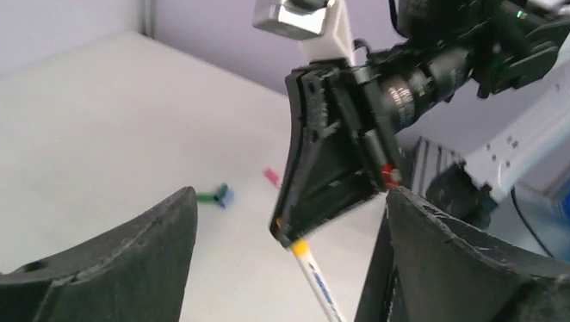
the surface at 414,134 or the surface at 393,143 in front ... surface at 393,143
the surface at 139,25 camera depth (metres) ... 0.92
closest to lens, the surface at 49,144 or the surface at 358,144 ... surface at 358,144
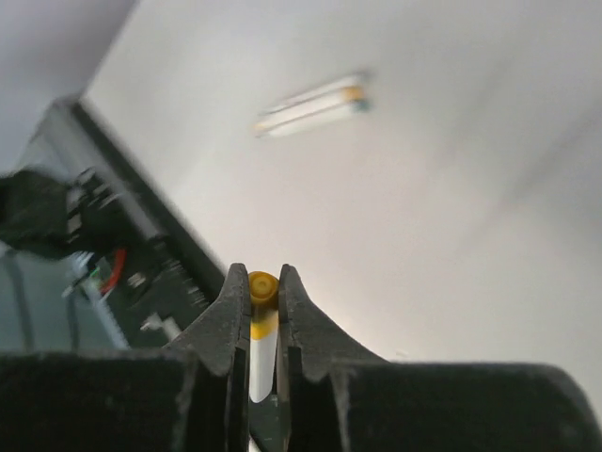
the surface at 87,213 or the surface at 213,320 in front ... surface at 213,320
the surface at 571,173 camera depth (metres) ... 0.29
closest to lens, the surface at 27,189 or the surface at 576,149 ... surface at 576,149
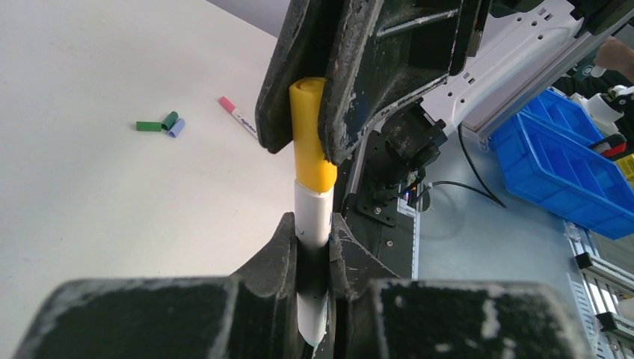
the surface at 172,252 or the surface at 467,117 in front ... surface at 172,252
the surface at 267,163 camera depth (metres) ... 0.48
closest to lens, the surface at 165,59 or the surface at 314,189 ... surface at 314,189
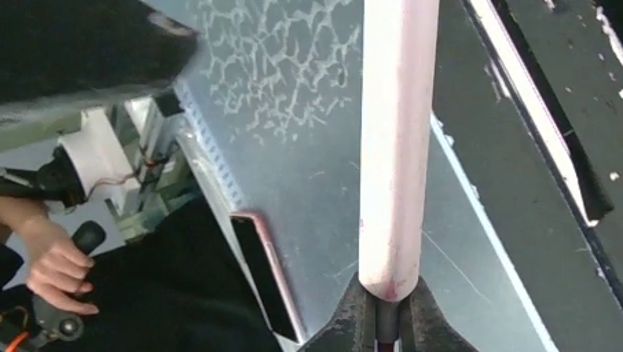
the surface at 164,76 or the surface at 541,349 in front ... surface at 164,76
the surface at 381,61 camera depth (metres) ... 0.10
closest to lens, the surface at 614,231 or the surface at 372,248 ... surface at 372,248
